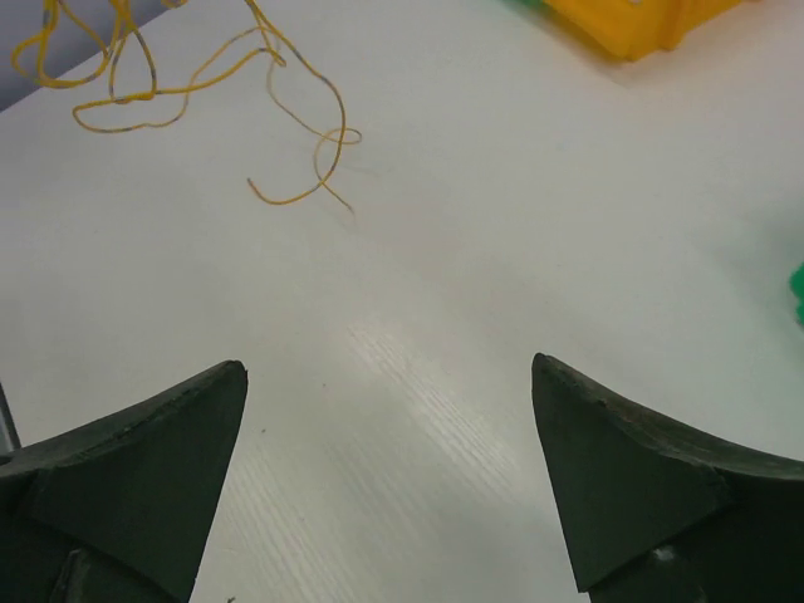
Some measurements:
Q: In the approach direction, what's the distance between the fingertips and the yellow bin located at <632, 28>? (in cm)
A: About 29 cm, forward only.
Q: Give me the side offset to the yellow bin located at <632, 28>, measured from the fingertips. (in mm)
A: From here, 168 mm to the right.
